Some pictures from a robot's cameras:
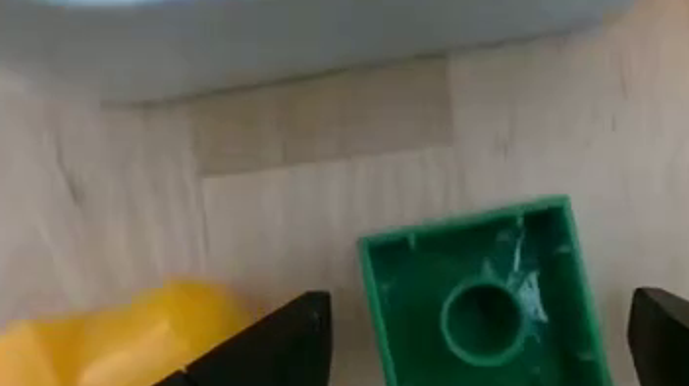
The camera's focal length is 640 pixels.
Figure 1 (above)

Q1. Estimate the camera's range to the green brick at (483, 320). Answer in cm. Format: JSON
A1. {"answer_cm": 9.7}

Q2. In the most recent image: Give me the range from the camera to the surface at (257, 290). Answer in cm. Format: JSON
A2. {"answer_cm": 11.7}

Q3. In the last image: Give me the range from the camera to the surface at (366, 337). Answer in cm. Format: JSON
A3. {"answer_cm": 11.4}

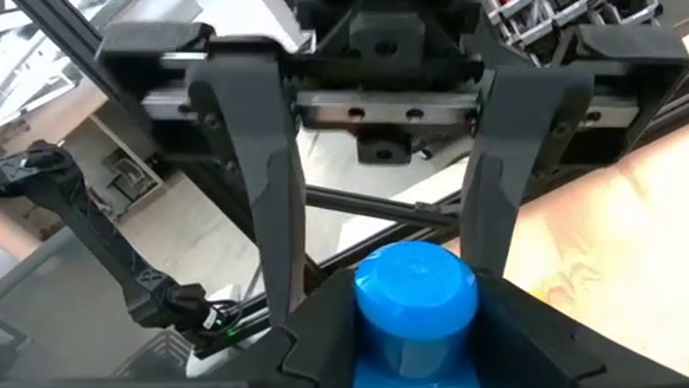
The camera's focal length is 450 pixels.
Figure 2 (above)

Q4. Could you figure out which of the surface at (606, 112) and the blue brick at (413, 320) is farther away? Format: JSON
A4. {"answer": "surface at (606, 112)"}

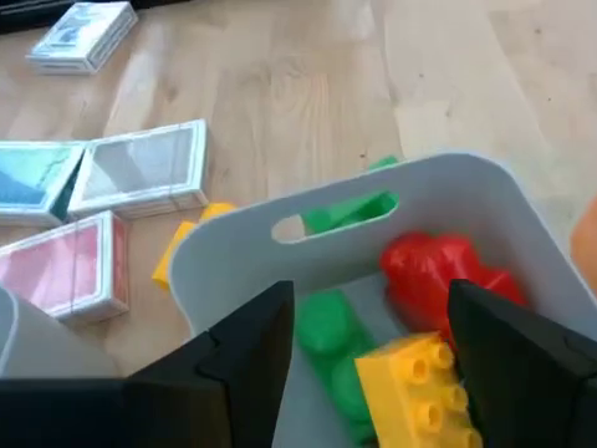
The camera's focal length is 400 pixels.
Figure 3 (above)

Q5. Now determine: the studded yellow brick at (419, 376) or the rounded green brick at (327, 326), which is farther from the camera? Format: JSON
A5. {"answer": "rounded green brick"}

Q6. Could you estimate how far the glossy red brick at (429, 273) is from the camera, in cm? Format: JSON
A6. {"answer_cm": 14.9}

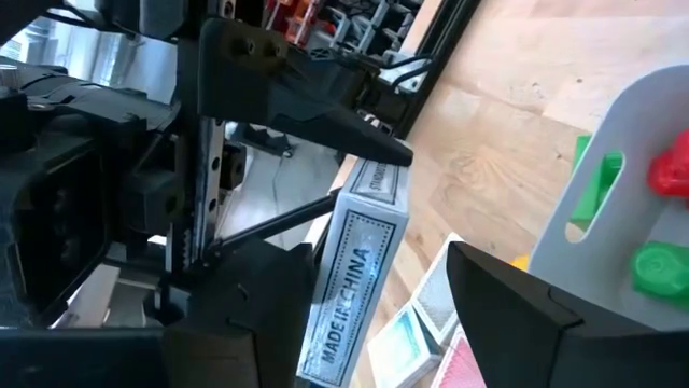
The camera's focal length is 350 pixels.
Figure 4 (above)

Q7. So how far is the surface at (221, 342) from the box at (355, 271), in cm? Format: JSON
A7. {"answer_cm": 5.3}

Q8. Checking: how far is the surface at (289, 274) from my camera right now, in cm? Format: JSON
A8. {"answer_cm": 8.0}

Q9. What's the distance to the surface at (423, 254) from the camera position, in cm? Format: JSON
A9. {"answer_cm": 41.3}

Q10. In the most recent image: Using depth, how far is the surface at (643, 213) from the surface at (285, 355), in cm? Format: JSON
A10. {"answer_cm": 23.8}

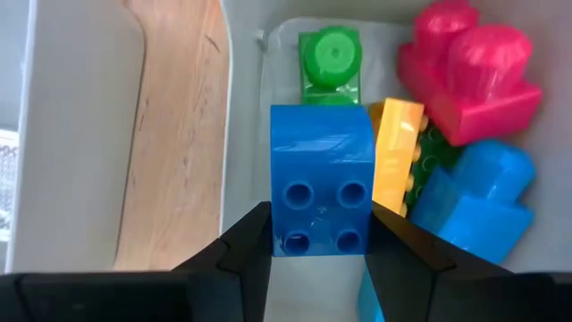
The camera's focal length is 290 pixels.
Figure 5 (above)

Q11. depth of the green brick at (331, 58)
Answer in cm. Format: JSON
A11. {"answer_cm": 13.0}

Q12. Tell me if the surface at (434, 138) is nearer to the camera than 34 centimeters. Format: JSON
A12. {"answer": true}

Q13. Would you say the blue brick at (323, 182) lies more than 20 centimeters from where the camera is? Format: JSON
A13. {"answer": false}

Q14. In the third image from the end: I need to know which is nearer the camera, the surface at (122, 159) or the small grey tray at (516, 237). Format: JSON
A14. {"answer": "small grey tray at (516, 237)"}

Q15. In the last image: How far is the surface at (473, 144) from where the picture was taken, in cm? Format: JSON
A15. {"answer_cm": 12.3}

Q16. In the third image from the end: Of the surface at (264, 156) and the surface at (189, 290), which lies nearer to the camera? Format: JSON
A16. {"answer": "surface at (189, 290)"}

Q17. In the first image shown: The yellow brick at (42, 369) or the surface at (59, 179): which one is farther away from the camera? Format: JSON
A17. {"answer": "surface at (59, 179)"}

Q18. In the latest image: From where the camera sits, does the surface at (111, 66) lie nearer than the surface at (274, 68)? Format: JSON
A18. {"answer": true}

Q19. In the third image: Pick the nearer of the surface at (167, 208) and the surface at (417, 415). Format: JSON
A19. {"answer": "surface at (417, 415)"}

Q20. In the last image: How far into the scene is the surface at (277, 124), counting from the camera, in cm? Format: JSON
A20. {"answer_cm": 9.2}

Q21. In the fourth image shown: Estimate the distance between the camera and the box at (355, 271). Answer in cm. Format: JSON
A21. {"answer_cm": 9.6}

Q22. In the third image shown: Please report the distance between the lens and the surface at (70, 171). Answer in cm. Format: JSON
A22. {"answer_cm": 29.7}

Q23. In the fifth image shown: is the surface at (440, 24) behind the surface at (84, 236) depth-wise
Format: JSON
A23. {"answer": false}

